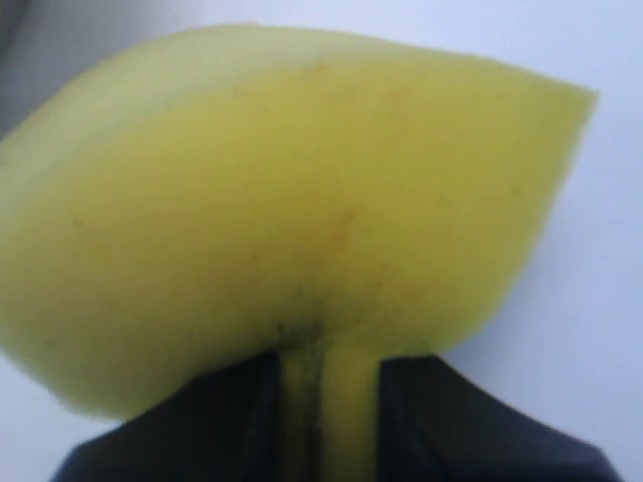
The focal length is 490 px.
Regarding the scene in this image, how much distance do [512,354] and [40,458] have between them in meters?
0.140

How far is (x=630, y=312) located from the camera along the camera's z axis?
124mm

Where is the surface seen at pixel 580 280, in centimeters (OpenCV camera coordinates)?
(6.5, 1.6, 12.4)

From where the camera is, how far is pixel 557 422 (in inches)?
5.17

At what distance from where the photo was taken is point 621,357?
126 mm

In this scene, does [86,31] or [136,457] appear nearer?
[136,457]

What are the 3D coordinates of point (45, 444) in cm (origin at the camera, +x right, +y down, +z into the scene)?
(-8.1, 6.7, 14.8)

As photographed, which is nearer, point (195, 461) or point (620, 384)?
point (195, 461)

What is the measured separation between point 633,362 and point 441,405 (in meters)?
0.080

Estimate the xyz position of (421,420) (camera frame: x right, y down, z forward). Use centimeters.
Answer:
(1.4, 2.8, 6.9)

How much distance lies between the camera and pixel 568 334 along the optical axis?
12.6cm

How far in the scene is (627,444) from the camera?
0.130 m

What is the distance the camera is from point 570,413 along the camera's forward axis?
0.130 m

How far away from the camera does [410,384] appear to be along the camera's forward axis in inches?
3.22

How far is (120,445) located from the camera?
0.200 ft

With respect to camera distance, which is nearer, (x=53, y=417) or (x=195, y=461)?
(x=195, y=461)

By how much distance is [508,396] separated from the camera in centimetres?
13.1

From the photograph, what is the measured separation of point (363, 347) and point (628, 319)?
7.6 cm

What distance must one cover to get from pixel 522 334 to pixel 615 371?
24mm
